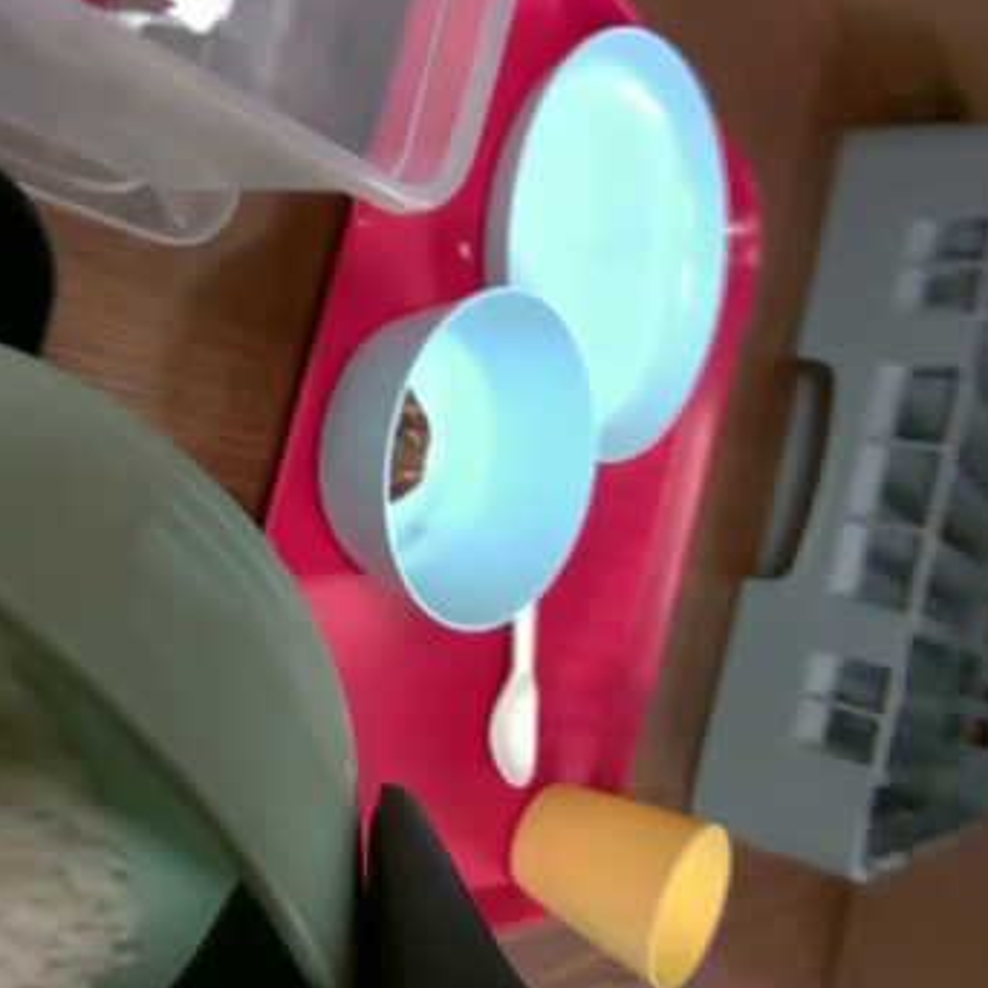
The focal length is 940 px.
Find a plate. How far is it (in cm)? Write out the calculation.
Location: (611, 192)
Edge pixels: (606, 33), (606, 460)
Size in the image = 460 - 33 = 427 px
Physical size ≈ 18.6 cm
Depth = focal length * physical size / size in the image = 940 * 18.6 / 427 = 40.9 cm
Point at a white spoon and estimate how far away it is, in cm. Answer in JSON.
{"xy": [515, 709], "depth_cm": 42.5}
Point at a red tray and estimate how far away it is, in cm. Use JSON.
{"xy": [420, 668], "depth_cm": 38.7}
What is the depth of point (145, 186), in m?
0.262
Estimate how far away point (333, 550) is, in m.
0.337
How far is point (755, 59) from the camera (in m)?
0.513
